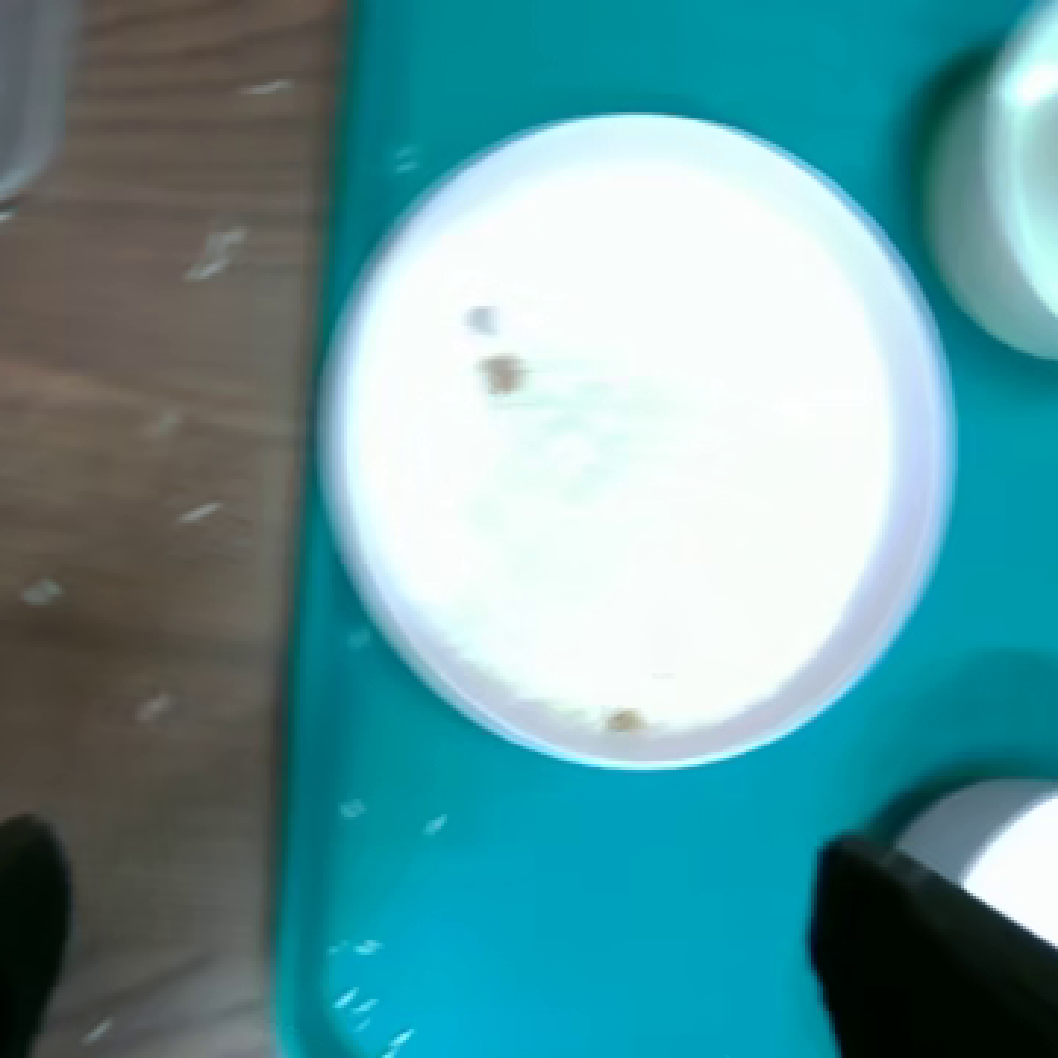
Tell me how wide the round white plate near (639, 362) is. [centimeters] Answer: About 19.4 cm
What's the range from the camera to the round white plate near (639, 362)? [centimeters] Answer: About 28.5 cm
